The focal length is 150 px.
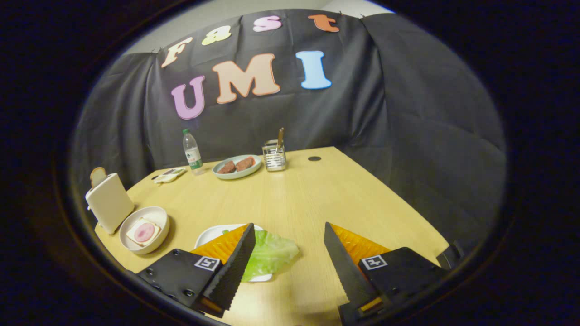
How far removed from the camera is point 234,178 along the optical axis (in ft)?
1.72

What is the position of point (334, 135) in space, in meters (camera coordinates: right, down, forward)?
(0.236, -0.227, 0.831)

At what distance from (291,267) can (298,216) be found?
140 mm

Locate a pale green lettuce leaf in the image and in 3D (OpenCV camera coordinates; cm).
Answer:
[271, 254], at (-3.6, 15.1, 19.0)

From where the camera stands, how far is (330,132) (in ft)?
2.71

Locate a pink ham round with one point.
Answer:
(143,232)

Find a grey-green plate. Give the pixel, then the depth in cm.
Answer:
(222, 174), 52.0 cm

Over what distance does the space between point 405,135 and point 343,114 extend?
15.88 inches

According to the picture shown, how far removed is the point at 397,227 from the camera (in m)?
0.22

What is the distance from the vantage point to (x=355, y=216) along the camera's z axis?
0.944 ft

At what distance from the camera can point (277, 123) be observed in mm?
839

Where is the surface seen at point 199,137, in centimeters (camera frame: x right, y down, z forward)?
(-66.0, -24.7, 85.8)

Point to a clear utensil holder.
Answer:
(274,156)

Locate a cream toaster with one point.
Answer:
[108,201]

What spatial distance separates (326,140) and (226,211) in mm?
696

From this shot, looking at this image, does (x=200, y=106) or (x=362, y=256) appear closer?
(x=362, y=256)

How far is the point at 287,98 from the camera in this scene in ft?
2.53

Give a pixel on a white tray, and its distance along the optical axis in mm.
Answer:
[210, 234], 246 mm

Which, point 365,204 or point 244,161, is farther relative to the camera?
point 244,161

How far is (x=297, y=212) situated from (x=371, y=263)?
0.895 feet

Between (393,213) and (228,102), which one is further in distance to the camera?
(228,102)

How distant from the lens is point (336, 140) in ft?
2.78

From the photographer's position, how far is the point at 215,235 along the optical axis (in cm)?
24.7
